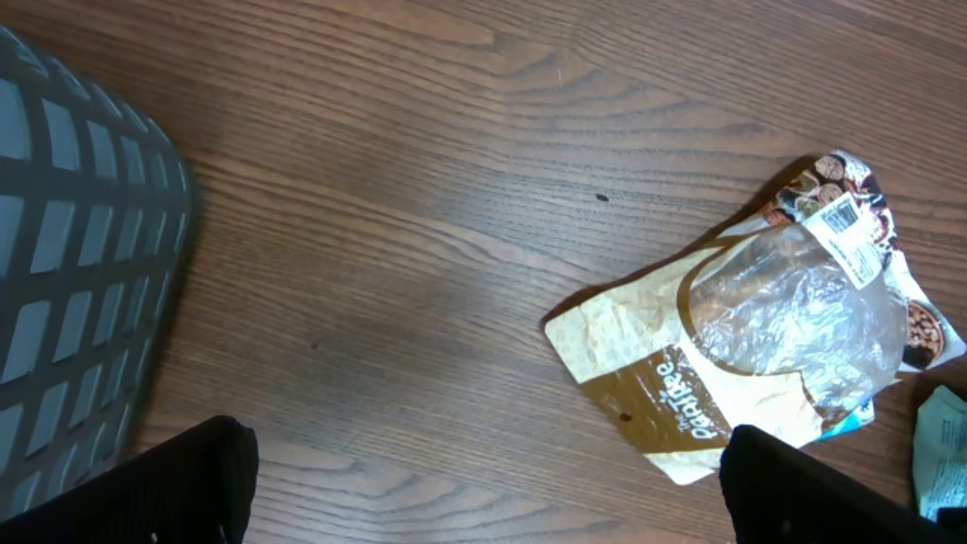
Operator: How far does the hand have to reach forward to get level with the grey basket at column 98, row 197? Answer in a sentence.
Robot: It's 4.2 inches.
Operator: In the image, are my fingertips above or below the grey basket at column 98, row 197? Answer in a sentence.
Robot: The fingertips appear below the grey basket at column 98, row 197 in the image.
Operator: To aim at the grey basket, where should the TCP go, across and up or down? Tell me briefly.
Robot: 5.7 inches to the left and 0.7 inches up, roughly.
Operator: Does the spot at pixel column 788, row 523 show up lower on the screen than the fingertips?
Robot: Yes.
